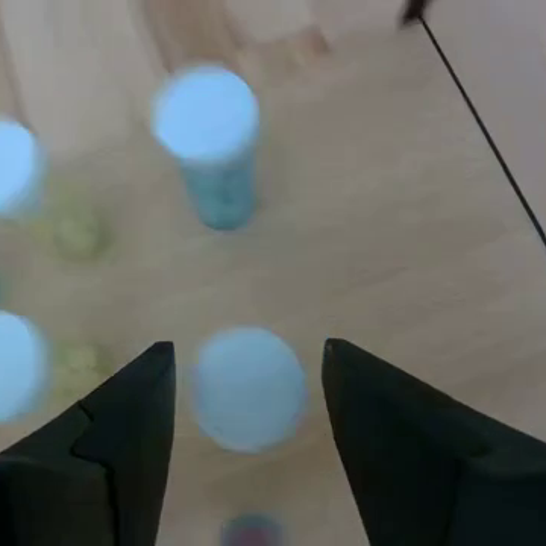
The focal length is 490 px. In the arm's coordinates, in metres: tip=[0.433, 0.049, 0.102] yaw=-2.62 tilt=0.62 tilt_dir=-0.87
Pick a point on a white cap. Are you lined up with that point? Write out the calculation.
White cap: pixel (247, 389)
Spot straight below the gripper: (248, 363)
Error right in the image ≈ 0.000 m
Error up in the image ≈ -0.006 m
Image right, in the arm's axes = (cos(yaw), sin(yaw)) = (cos(-2.62), sin(-2.62)) = (-0.867, -0.498)
Image up, in the arm's axes = (-sin(yaw), cos(yaw)) = (0.498, -0.867)
Move = error right × image right + error up × image up = 0.000 × (-0.867, -0.498) + (-0.006) × (0.498, -0.867) = (-0.003, 0.005) m
Target = tip + move = (0.433, 0.049) + (-0.003, 0.005) = (0.430, 0.054) m
Distance to move = √((-0.003)² + 0.005²) = 0.006 m
Lined up (within 0.02 m)? 0.006 < 0.02, so yes
